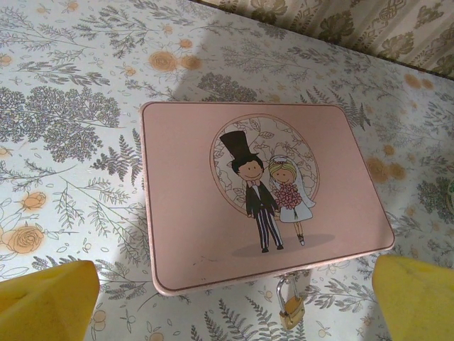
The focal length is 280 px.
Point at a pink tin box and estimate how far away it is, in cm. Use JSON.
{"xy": [185, 206], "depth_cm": 23.8}
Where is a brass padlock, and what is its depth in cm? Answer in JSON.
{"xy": [291, 309], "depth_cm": 28.7}
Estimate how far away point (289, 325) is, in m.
0.288
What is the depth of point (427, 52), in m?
0.571
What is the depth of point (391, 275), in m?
0.084
